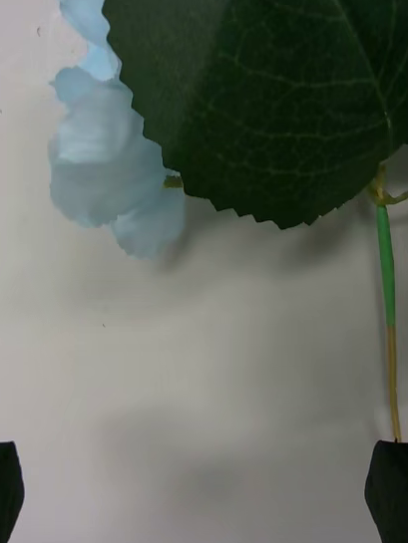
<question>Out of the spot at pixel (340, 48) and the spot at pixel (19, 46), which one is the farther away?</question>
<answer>spot at pixel (19, 46)</answer>
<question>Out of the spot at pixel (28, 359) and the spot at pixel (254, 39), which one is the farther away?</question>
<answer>spot at pixel (28, 359)</answer>
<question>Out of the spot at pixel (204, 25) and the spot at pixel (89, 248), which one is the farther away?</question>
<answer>spot at pixel (89, 248)</answer>
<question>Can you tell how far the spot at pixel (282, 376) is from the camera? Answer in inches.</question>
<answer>6.3</answer>
